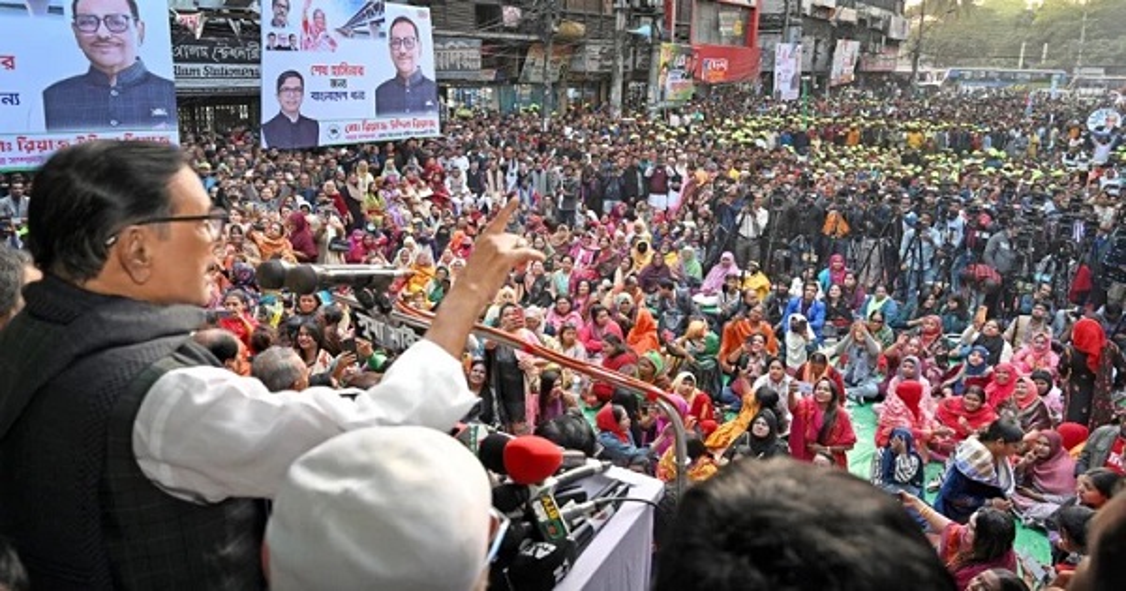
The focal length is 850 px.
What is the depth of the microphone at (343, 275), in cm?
138.7
